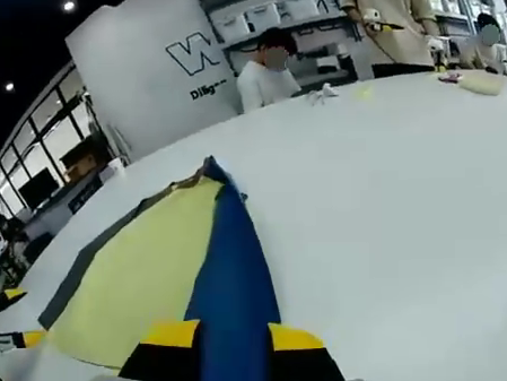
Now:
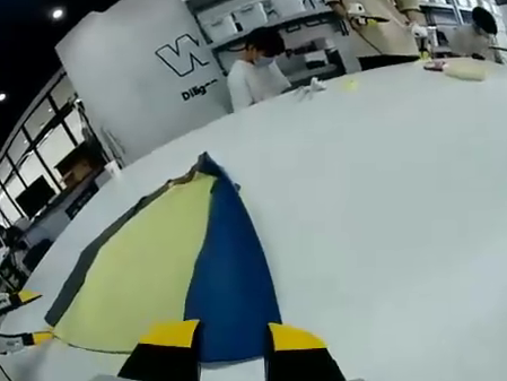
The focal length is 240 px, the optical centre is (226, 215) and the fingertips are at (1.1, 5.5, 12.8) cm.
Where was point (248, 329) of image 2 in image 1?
[250, 339]
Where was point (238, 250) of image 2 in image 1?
[242, 260]
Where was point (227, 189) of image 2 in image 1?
[233, 197]
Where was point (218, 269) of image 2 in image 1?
[221, 277]
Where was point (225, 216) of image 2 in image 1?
[229, 224]
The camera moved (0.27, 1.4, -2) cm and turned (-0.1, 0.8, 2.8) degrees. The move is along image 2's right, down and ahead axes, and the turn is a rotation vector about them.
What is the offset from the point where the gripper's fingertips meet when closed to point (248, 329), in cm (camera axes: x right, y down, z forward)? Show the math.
Same point in image 1: (250, 339)
Lens distortion: too large to triangulate
Estimated depth ≈ 19.1 cm
Right of the camera ≈ 2.0 cm
Down from the camera ≈ 9.9 cm
Offset = (right, down, depth) - fingertips = (2.0, 9.9, 19.1) - (1.1, 5.5, 12.8) = (0.9, 4.4, 6.3) cm
Between the fingers? no
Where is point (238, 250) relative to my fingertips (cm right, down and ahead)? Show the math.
Same point in image 1: (242, 260)
Lens distortion: small
With the camera's turn undone = (242, 260) rotated by (0.1, -0.8, -2.8) degrees = (241, 259)
Parallax in y = 259 - 250 = 9 px, too small to triangulate
Estimated depth ≈ 25.9 cm
Right of the camera = (x - centre x) × depth / focal length = (238 - 226) × 25.9 / 240 = 1.3 cm
Down from the camera = (y - centre y) × depth / focal length = (250 - 215) × 25.9 / 240 = 3.8 cm
Offset = (right, down, depth) - fingertips = (1.3, 3.8, 25.9) - (1.1, 5.5, 12.8) = (0.2, -1.7, 13.1) cm
Between the fingers? no
